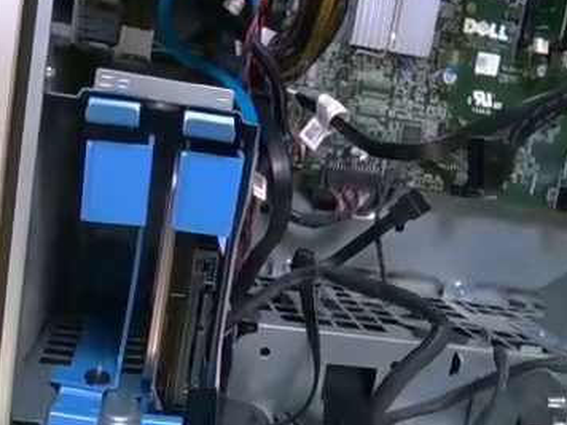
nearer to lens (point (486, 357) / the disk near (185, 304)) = disk near (185, 304)
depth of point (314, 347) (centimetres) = 27.6
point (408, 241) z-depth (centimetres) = 38.1
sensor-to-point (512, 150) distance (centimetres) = 36.4
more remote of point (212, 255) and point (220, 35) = point (220, 35)
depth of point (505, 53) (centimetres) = 35.8
